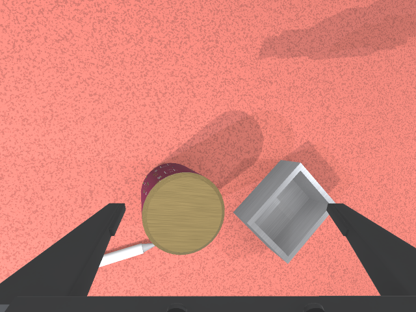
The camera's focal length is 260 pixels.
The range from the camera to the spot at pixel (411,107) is 16.8 in.
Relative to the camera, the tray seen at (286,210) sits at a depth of 14.7 in.
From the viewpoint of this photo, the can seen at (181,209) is 8.8 in away.
